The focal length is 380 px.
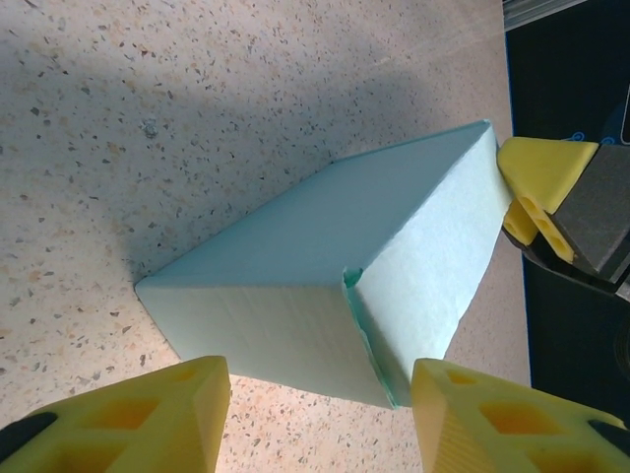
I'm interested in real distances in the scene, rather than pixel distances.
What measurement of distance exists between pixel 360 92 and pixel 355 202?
174 mm

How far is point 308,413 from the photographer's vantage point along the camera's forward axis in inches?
8.62

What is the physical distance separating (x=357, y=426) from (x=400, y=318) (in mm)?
186

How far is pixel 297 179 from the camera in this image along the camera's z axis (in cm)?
22.8

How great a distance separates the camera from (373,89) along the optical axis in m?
0.30

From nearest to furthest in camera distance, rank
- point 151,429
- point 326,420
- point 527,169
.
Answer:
point 151,429 → point 527,169 → point 326,420

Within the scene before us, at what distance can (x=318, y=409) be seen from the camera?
0.23 metres

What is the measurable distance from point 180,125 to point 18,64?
60 mm

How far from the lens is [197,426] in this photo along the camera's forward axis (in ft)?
0.24

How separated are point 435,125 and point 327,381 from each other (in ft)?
1.15

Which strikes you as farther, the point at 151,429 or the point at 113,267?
the point at 113,267

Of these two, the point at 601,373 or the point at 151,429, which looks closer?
the point at 151,429

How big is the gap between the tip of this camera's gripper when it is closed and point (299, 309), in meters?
0.02

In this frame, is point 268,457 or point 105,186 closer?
point 105,186

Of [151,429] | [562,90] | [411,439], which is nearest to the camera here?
[151,429]

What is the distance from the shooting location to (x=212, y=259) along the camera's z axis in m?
0.14

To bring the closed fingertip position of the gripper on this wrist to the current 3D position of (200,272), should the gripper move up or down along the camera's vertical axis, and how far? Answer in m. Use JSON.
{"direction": "up", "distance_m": 0.021}

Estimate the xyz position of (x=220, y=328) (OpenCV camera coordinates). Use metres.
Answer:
(-0.032, 0.031, 0.128)

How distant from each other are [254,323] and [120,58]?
0.395ft

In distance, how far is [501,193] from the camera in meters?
0.18

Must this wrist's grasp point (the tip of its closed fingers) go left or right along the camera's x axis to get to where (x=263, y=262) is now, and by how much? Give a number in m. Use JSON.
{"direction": "left", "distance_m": 0.017}

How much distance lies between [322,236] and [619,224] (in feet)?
0.46

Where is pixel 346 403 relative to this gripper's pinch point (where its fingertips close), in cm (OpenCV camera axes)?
(1.9, 7.4, 15.3)

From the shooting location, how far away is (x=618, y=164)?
0.17 meters

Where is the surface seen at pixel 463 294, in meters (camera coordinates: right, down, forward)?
(0.050, 0.020, 0.130)

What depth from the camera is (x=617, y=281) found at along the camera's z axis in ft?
0.60

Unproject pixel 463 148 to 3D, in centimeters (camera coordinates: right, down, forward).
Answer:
(6.3, -3.8, 16.4)
